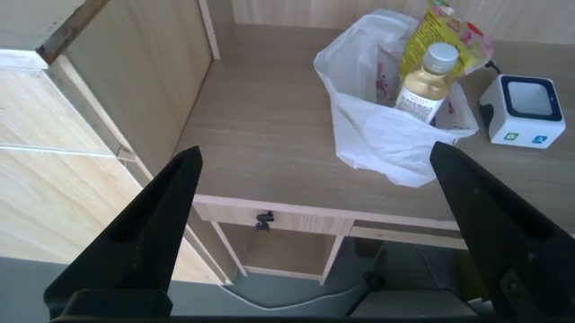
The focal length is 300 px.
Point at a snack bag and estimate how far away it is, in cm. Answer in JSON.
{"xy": [444, 28], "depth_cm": 46.4}
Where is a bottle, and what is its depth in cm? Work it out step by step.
Location: (424, 92)
Edges: (412, 71), (449, 88)
Size in pixels = √((449 - 412)² + (88 - 71)²) = 41 px
Physical size ≈ 5.4 cm
Distance = focal length · physical size / size in pixels = 300 · 5.4 / 41 = 39.5 cm
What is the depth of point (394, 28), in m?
0.532
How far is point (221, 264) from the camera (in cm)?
88.1
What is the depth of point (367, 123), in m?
0.447
